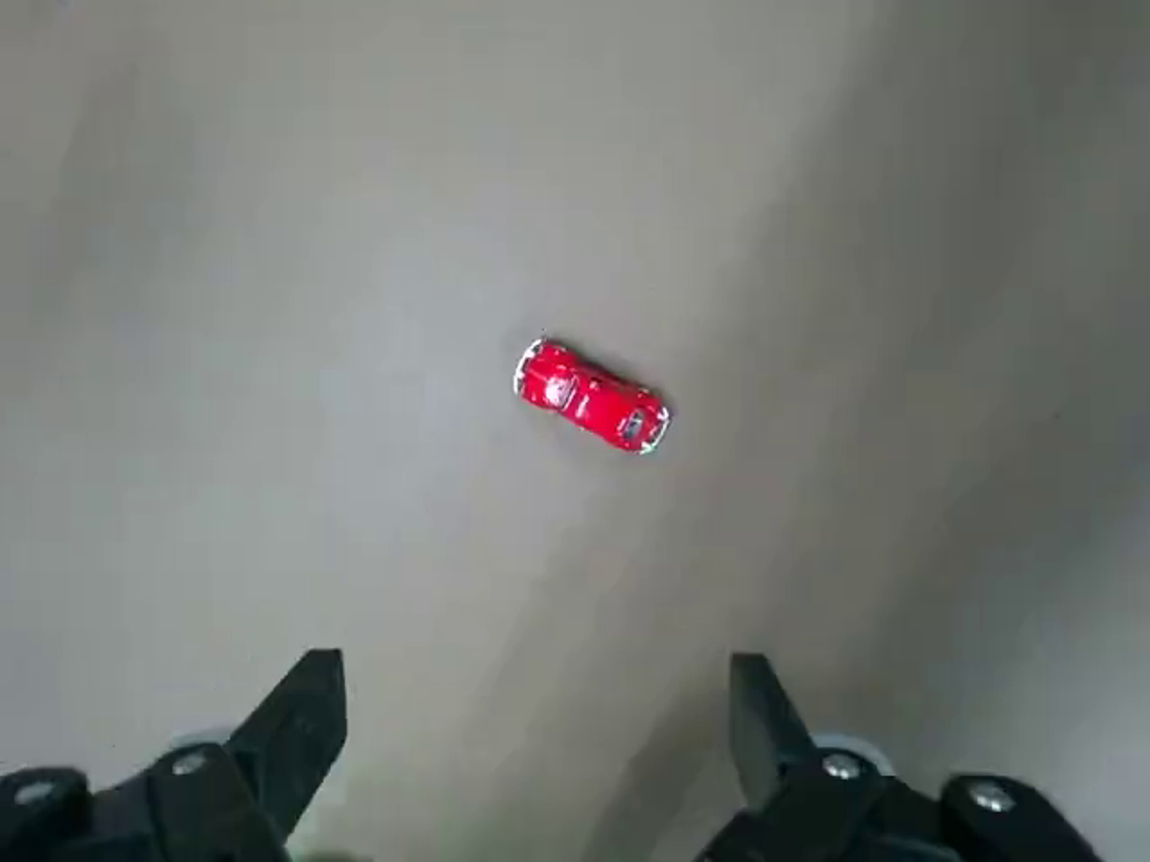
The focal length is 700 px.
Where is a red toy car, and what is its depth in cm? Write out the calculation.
Position in the image: (620, 412)
Opposite edges: (519, 360), (663, 434)
Apparent size = √((663 − 519)² + (434 − 360)²) = 162 px
Real size ≈ 11.9 cm
Depth = focal length × real size / apparent size = 700 × 11.9 / 162 = 51.4 cm
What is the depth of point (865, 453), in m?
0.525
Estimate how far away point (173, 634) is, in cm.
60.2
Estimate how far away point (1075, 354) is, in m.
0.498
